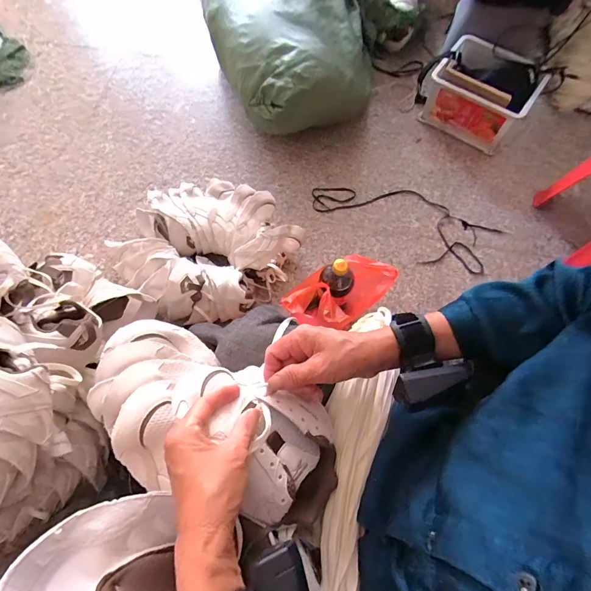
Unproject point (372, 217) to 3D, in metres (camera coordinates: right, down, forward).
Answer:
(0.230, -0.233, 1.008)

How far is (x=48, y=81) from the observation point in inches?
47.32

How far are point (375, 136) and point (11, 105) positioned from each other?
1.223 meters

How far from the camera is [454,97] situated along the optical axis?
1.016 m

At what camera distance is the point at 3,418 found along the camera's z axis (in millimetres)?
362

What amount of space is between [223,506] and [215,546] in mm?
25

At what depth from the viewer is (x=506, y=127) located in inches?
39.74

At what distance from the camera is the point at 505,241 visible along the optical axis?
0.987 metres

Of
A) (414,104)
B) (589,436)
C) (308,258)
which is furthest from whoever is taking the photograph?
(414,104)

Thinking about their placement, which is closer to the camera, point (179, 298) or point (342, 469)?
point (342, 469)

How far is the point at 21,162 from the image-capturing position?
3.413ft

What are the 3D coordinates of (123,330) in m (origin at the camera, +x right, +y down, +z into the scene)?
(-0.224, 0.046, 0.440)

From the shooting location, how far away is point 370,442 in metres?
0.382

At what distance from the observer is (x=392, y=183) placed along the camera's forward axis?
104.7 cm

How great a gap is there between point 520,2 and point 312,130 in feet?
2.350

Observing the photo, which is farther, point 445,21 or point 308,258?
point 445,21

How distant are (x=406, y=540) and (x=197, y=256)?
0.757 meters

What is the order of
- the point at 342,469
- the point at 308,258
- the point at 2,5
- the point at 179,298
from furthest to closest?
the point at 2,5
the point at 308,258
the point at 179,298
the point at 342,469

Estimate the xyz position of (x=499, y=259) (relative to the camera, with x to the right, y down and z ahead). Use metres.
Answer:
(0.584, -0.104, 0.970)

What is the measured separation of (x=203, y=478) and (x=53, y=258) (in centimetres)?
54.1

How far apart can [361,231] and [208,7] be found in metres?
0.839

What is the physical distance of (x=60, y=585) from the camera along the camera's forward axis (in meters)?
0.244

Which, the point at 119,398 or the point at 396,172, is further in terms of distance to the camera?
the point at 396,172
